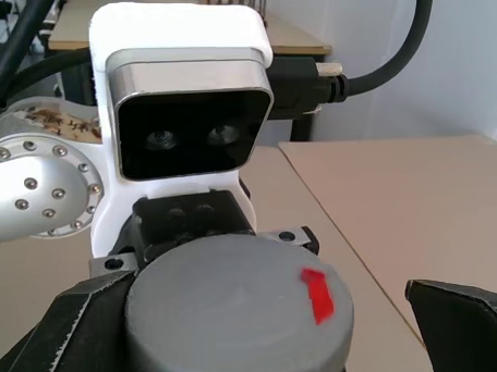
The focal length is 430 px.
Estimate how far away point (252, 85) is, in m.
0.109
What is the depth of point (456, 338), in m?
0.083
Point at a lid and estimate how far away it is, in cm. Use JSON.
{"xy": [232, 338], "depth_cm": 8.0}
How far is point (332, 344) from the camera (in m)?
0.081
